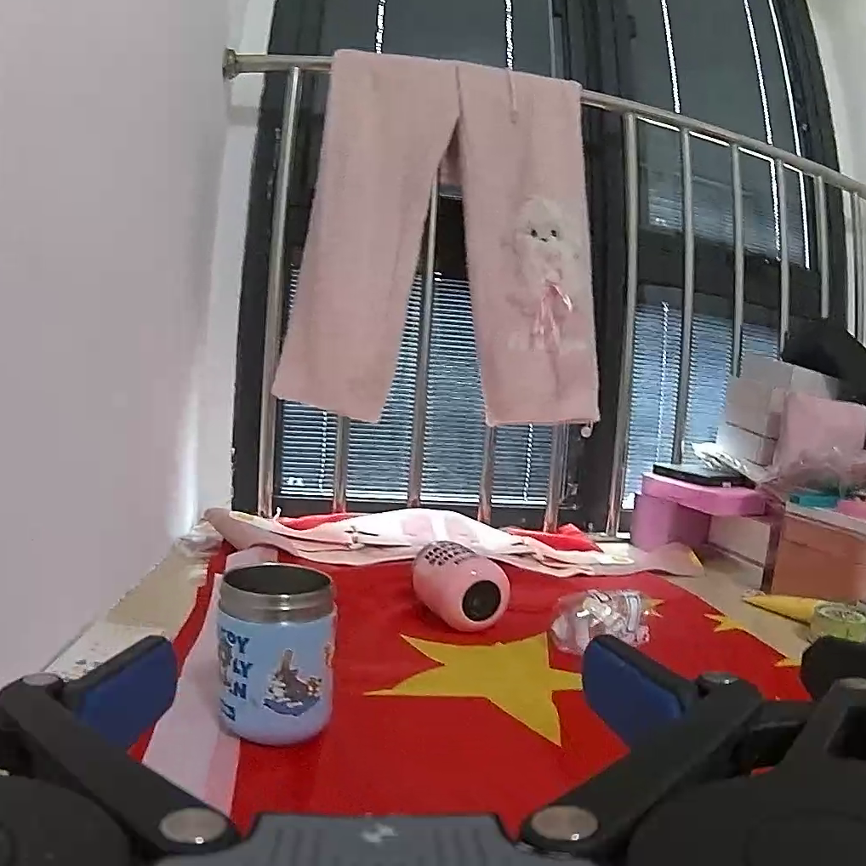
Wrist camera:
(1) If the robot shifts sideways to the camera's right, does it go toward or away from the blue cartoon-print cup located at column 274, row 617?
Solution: Away from
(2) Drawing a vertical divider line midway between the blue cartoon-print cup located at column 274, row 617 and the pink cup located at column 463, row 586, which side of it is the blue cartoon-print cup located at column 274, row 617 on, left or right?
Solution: Left
